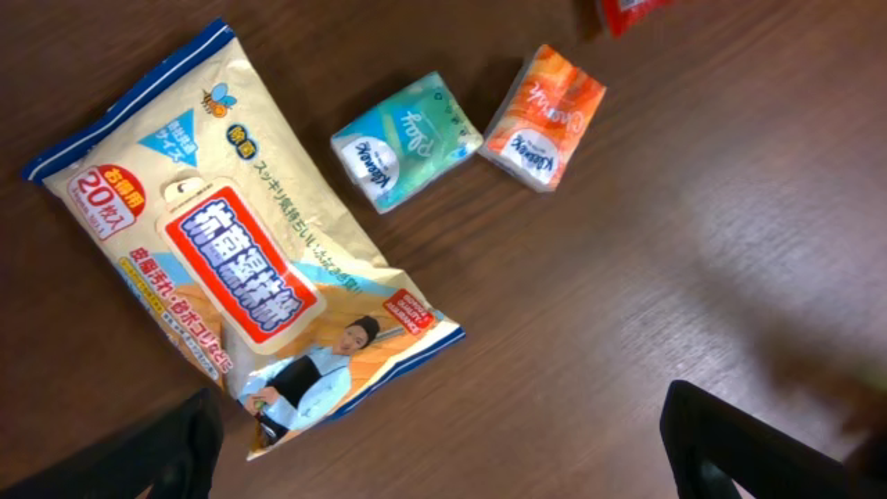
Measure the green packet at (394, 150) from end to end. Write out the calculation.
True span ≈ 7.5 cm
Opposite edges: (351, 180), (457, 107)
Span in the image = √((457 − 351)² + (180 − 107)²) = 129 px
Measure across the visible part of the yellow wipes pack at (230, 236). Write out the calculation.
True span ≈ 21.2 cm
Opposite edges: (123, 97), (358, 402)
Span in the image = √((358 − 123)² + (402 − 97)²) = 385 px
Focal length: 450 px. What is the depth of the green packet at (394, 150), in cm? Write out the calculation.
Depth = focal length × true span / span in the image = 450 × 7.5 / 129 = 26.2 cm
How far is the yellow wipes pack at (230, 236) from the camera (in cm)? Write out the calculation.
Depth = focal length × true span / span in the image = 450 × 21.2 / 385 = 24.8 cm
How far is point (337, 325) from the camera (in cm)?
24.8
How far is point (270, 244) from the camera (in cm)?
25.0
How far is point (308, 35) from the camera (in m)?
0.279
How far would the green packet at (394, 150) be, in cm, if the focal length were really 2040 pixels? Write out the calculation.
Depth = focal length × true span / span in the image = 2040 × 7.5 / 129 = 118.6 cm
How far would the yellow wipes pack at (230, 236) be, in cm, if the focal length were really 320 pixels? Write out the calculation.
Depth = focal length × true span / span in the image = 320 × 21.2 / 385 = 17.6 cm
